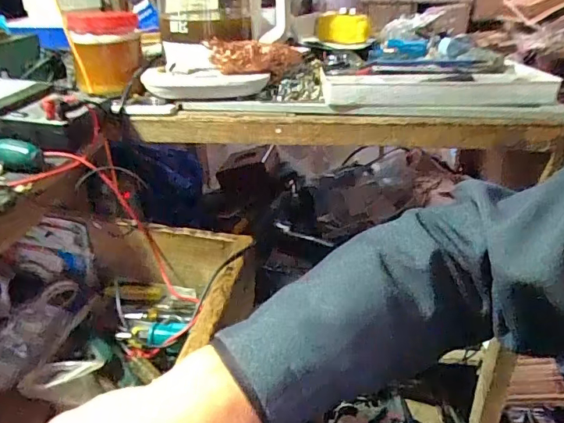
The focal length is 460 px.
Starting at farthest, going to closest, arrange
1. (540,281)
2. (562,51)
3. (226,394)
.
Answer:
(562,51)
(540,281)
(226,394)

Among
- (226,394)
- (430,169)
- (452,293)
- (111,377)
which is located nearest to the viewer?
(226,394)

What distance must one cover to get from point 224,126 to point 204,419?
0.391 meters

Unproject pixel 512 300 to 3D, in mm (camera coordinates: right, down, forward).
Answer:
(144, 55, 297)

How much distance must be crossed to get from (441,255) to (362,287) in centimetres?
6.1

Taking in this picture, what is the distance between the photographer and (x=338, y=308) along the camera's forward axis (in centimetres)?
29.4

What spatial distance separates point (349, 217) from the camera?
954 millimetres

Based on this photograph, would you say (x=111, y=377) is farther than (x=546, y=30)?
No

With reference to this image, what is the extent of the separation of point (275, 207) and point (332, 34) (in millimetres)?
363

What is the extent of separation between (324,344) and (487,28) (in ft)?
8.740

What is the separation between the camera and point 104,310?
0.492m

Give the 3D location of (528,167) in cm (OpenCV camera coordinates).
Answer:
(28.8, -5.2, 55.7)

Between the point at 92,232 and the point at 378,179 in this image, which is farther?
the point at 378,179

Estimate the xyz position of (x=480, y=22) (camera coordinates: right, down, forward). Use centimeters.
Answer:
(106.0, -101.1, 252.7)

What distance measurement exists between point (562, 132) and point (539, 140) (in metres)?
0.023

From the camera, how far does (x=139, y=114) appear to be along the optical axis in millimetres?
589

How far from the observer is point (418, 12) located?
2.649 m

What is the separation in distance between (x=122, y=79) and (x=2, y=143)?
9.34 inches

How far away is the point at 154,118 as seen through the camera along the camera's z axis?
58.6cm

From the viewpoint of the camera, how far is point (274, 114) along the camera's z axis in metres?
0.580

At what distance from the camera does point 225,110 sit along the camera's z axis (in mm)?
582

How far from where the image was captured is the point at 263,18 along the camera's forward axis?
66.8 cm

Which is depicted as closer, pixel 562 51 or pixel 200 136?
pixel 200 136
